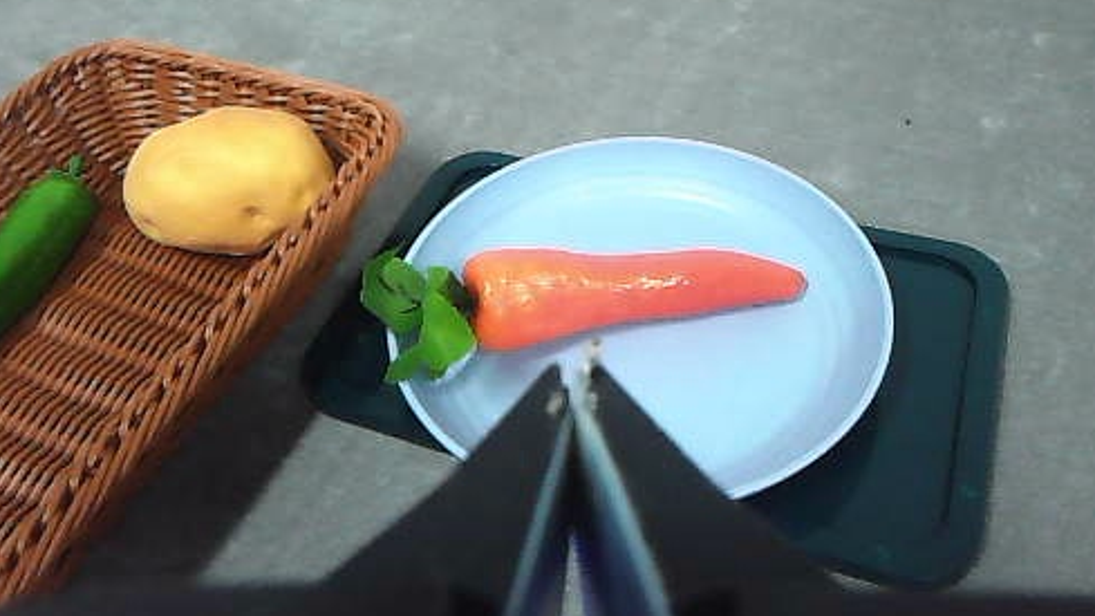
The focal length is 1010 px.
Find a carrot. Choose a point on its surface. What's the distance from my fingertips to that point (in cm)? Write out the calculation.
Where the fingertips would meet: at (581, 438), depth ≈ 12.3 cm
Carrot: at (518, 299), depth ≈ 38.8 cm
Ahead = object depth - fingertip depth = 38.8 - 12.3 = 26.5 cm
Right of the fingertips ≈ -2.2 cm
Down from the fingertips ≈ 1.0 cm
Total distance = √(ahead² + right² + down²) = √(26.5² + (-2.2)² + 1.0²) = 26.6 cm
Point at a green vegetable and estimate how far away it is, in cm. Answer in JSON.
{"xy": [45, 222], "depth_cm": 43.6}
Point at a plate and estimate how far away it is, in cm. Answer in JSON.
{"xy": [751, 388], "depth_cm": 39.0}
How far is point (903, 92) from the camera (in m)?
0.531
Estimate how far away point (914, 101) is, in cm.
52.5
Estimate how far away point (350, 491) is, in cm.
37.9
